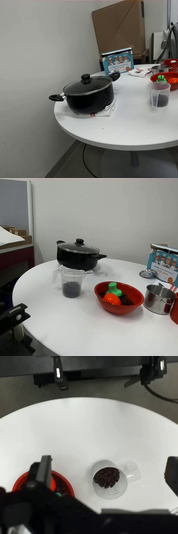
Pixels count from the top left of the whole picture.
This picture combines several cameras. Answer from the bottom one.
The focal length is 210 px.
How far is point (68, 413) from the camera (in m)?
0.56
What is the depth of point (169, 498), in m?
0.58
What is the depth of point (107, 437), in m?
0.56
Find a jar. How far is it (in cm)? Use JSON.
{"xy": [110, 492], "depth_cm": 58.4}
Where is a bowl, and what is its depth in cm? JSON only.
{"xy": [69, 485], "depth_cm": 54.5}
